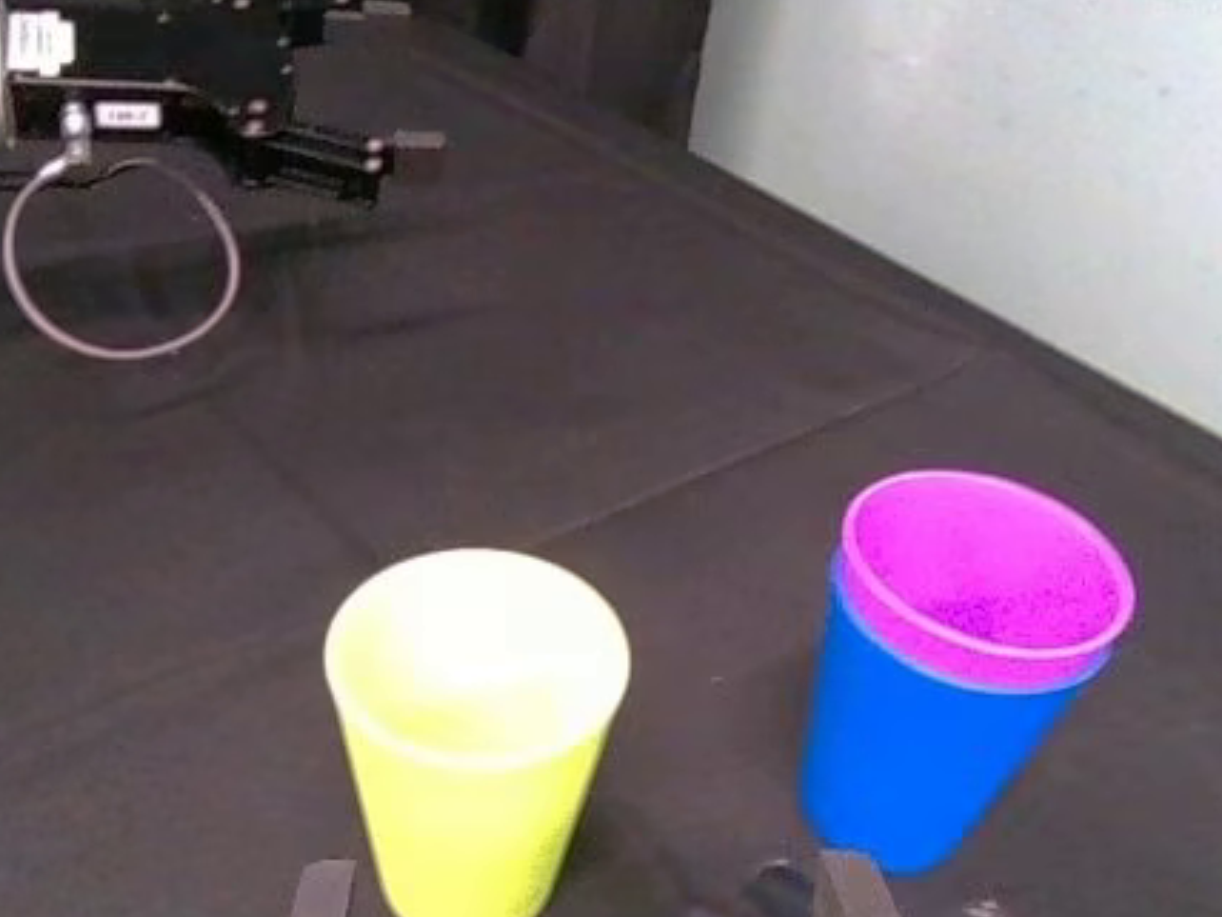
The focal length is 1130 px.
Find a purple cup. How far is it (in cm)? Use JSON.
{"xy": [972, 575], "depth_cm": 29.3}
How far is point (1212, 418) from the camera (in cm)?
73.3
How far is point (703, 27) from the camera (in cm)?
85.7
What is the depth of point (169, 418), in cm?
44.1
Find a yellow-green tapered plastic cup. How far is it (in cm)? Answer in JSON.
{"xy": [478, 661], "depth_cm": 26.9}
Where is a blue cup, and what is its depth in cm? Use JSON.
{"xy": [915, 752], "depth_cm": 26.0}
